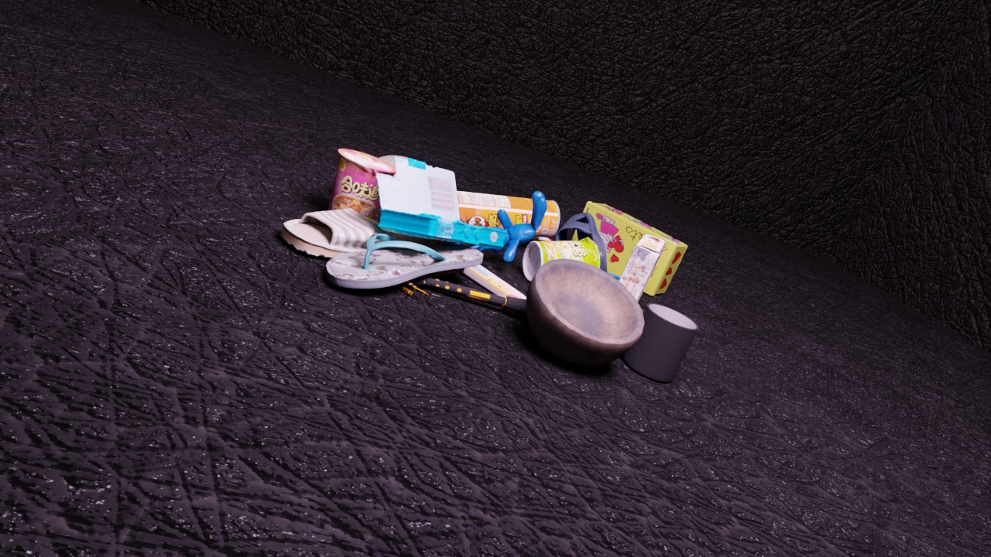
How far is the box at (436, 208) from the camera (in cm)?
107.4
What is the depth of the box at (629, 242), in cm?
149.7
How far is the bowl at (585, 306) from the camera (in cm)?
95.8
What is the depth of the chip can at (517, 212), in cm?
136.3
